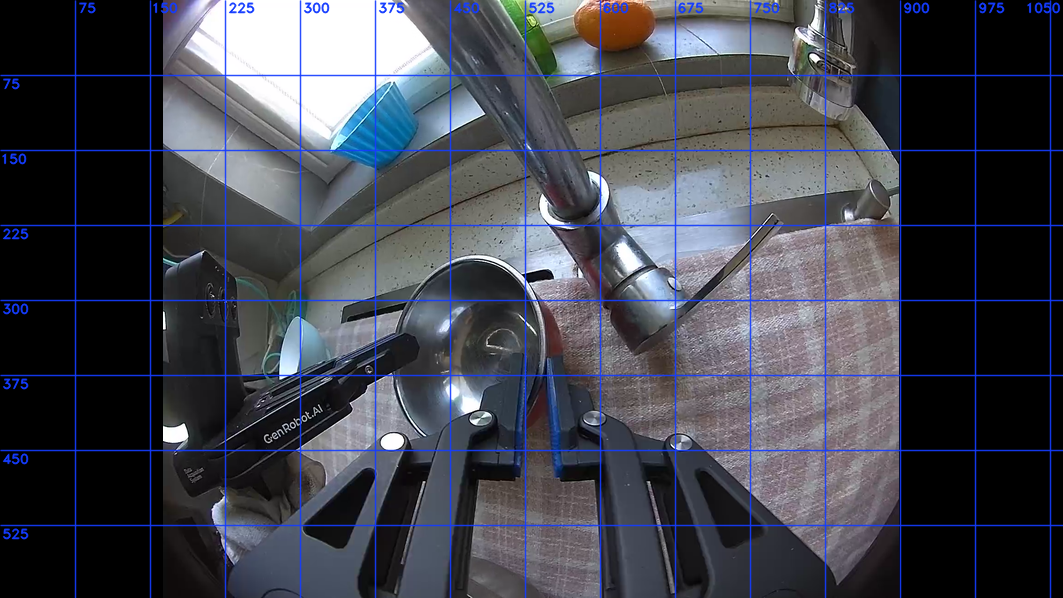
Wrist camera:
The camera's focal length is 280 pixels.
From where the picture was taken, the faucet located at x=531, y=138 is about 3 inches away.
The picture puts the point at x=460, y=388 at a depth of 7 inches.
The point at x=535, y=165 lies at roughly 4 inches from the camera.
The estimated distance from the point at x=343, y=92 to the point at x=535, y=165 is 17 inches.
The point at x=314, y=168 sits 14 inches from the camera.
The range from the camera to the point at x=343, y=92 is 11 inches.
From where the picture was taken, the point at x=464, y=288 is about 7 inches away.
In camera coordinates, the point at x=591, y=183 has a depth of 5 inches.
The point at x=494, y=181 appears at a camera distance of 12 inches.
